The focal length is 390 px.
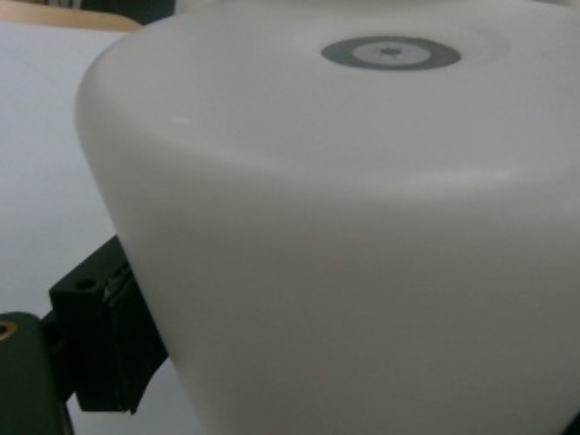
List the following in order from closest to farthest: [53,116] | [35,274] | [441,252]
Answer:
[441,252] < [35,274] < [53,116]

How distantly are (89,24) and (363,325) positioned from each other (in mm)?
514

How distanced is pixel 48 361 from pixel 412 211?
61 millimetres

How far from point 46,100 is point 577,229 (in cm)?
33.5

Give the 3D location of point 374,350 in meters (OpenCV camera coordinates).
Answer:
(0.011, 0.017, 0.050)

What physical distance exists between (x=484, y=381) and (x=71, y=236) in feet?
0.692

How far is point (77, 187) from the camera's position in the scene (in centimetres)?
24.0

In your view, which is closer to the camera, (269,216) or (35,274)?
(269,216)

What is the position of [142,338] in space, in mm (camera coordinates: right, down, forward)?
(-29, 24, 80)

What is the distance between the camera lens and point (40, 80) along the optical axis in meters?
0.310

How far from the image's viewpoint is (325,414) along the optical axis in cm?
6.0

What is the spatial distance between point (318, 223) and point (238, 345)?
25 mm

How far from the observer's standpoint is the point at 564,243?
4.2 cm

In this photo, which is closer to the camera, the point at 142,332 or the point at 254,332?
the point at 254,332

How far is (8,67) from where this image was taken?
304mm

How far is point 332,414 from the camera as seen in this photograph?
0.060 meters

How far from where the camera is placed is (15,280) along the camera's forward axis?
18.1cm

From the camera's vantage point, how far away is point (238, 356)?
0.060m

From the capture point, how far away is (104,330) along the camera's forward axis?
0.072m

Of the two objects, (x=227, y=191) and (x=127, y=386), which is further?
(x=127, y=386)

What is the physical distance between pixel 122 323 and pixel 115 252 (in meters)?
0.016

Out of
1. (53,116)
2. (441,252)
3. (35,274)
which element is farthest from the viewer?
(53,116)

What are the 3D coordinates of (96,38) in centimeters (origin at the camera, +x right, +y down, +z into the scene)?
(-19.3, -18.0, 41.1)
